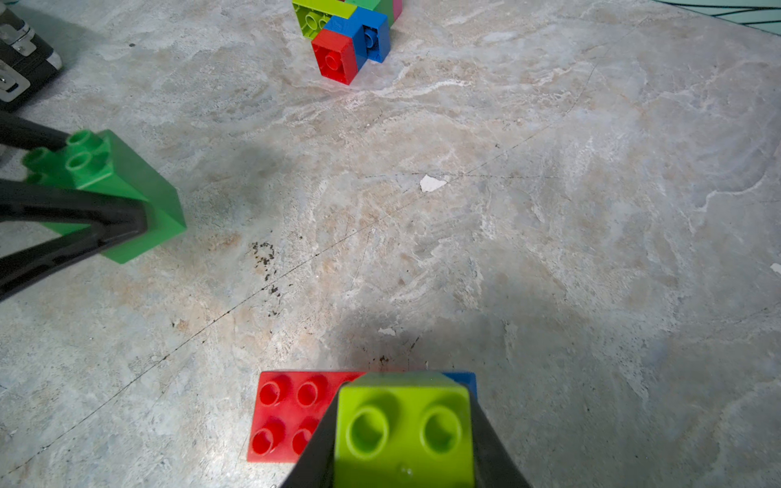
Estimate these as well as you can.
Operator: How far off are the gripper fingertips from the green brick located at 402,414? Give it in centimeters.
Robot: approximately 3.5 centimeters
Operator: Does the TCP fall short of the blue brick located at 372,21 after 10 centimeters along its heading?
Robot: yes
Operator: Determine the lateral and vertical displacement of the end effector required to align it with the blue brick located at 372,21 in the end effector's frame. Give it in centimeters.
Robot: 2.6 centimeters left and 14.4 centimeters up
